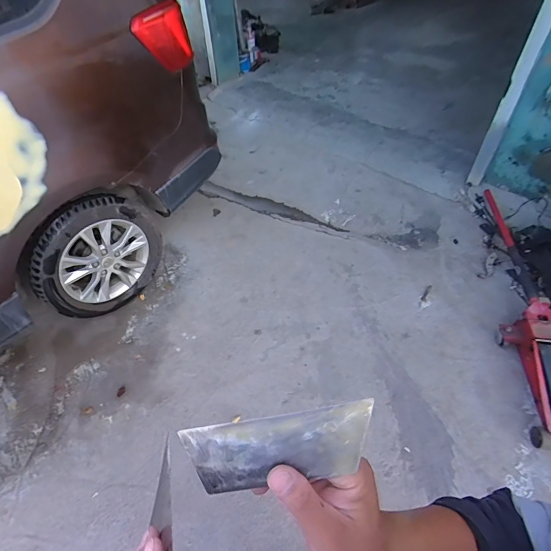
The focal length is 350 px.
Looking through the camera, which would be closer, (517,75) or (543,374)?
(543,374)

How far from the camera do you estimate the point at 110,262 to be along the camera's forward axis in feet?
5.55

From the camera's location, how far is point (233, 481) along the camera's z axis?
285 millimetres

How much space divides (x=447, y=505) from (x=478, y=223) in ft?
6.73

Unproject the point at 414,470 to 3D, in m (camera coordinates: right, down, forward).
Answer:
(0.511, 0.716, 1.303)

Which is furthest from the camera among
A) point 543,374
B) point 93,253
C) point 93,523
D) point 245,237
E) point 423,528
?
point 245,237

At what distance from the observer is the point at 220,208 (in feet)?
7.75

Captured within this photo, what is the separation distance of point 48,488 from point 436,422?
59.20 inches

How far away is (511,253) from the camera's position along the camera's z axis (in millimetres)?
1824

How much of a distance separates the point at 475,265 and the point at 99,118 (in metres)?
1.92

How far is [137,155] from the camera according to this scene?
62.64 inches

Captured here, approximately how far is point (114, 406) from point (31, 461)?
13.59 inches

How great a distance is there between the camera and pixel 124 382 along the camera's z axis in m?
1.61

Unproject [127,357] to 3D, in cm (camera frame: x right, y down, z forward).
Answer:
(-70.9, 39.1, 169.6)

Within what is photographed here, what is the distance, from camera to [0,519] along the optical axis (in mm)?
1274

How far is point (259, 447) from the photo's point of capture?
0.27 meters

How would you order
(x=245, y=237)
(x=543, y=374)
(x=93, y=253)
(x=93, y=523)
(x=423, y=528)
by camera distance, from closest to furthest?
1. (x=423, y=528)
2. (x=93, y=523)
3. (x=543, y=374)
4. (x=93, y=253)
5. (x=245, y=237)

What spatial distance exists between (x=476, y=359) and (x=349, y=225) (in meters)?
1.03

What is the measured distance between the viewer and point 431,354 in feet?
5.27

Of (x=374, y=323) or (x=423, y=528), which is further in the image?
(x=374, y=323)

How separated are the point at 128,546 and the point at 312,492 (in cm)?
131.4

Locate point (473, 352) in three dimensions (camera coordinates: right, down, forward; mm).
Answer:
(875, 342, 1567)

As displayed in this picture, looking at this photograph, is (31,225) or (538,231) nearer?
(31,225)
